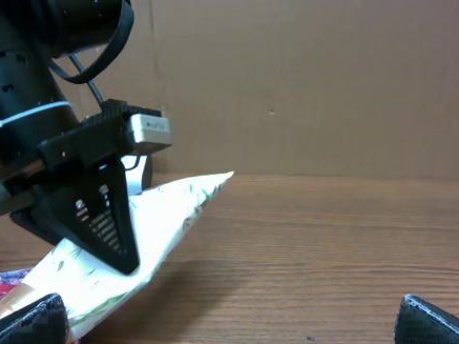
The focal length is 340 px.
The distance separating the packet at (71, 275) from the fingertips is 7 in.
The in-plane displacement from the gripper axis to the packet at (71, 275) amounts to 4 in left and 3 in down.
